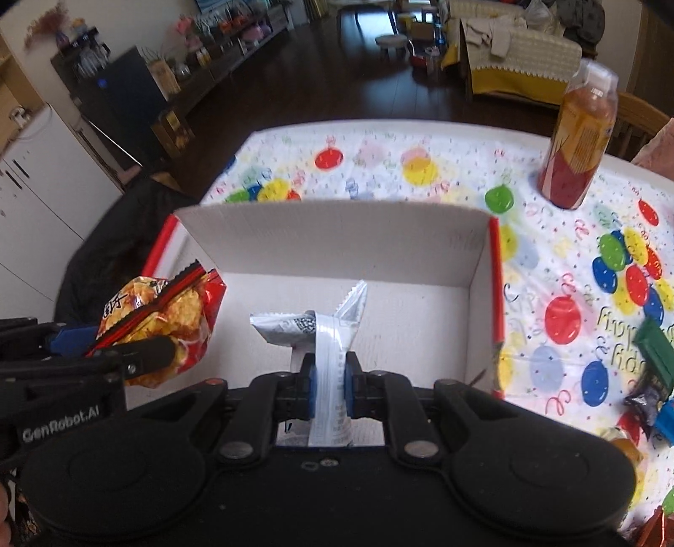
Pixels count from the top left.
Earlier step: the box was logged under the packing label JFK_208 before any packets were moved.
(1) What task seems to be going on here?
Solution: Small snack packets seem to be getting packed into an open box with a gripper.
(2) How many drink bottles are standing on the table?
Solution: There is one drink bottle on the table.
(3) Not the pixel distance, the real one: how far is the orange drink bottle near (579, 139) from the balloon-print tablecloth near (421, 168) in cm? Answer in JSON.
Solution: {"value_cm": 20.7}
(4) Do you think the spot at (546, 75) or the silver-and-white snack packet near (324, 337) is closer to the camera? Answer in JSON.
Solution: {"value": "silver-and-white snack packet near (324, 337)"}
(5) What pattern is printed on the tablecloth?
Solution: The white tablecloth is printed with colourful balloons.
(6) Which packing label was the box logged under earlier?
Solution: The box was logged under the packing label JFK_208.
